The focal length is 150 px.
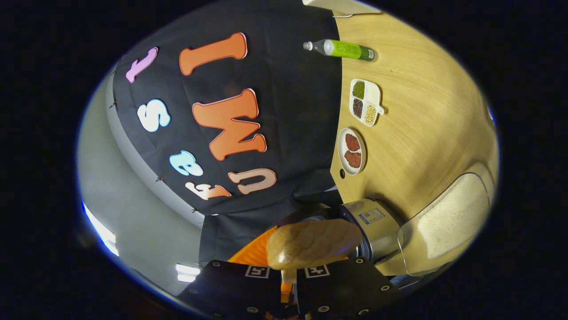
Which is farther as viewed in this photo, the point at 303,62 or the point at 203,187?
the point at 203,187

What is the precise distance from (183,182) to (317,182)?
1.023 metres

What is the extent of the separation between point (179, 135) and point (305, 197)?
1006 mm

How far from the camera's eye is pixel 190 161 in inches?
29.56

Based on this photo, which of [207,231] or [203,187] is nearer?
[203,187]

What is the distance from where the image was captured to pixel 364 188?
0.536 metres

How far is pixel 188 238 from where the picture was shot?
1218 mm

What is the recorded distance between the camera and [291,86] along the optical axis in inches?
20.79

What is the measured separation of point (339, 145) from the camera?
0.651 metres

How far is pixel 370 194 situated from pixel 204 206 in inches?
47.81

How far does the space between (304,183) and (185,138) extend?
865mm

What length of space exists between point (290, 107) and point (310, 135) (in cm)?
21.4

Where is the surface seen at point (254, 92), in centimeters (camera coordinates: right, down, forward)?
(-12.8, -34.3, 53.2)

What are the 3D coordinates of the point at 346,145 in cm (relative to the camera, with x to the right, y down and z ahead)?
(28.7, -9.4, 61.2)

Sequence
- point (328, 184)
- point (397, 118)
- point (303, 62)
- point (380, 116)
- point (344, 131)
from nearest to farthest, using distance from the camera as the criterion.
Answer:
point (397, 118) < point (380, 116) < point (303, 62) < point (344, 131) < point (328, 184)

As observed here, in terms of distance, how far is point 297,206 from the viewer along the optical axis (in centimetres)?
104.9

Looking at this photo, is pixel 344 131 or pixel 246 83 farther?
pixel 344 131

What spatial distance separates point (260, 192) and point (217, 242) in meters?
0.741

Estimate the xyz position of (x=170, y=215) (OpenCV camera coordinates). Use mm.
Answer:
(-1253, 655, 1073)

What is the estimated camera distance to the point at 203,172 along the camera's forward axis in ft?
2.719

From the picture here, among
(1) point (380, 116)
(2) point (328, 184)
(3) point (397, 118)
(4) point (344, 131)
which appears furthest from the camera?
(2) point (328, 184)

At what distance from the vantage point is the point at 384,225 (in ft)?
0.836

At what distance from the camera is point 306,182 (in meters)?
1.027
